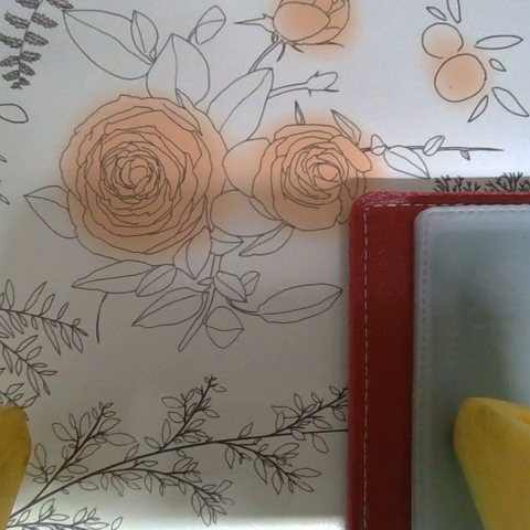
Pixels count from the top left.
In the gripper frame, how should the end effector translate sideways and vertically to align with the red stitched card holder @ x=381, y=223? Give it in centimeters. 3.1 centimeters to the right, 3.9 centimeters up.
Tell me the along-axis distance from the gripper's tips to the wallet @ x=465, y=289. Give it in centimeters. Roughly 1.1 centimeters.
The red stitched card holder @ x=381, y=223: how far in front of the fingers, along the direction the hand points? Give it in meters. Roughly 0.021 meters.
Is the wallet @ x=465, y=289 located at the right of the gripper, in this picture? Yes.
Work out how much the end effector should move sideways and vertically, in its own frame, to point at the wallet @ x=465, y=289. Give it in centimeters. 4.8 centimeters to the right, 2.7 centimeters up.
